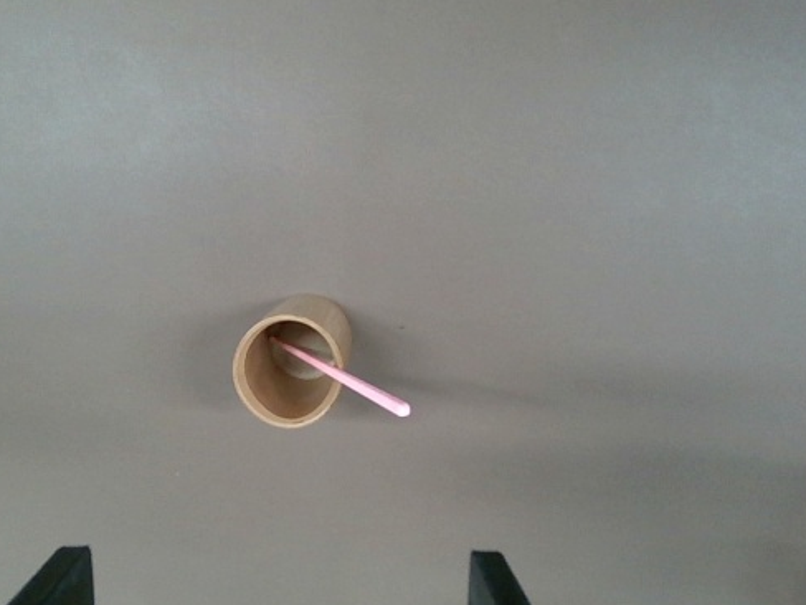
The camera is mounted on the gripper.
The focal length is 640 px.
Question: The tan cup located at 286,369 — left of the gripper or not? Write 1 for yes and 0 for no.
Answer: 1

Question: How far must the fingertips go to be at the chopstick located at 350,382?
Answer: 27.2 cm

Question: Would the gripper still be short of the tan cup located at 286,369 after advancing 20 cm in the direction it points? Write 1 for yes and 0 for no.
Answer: 1

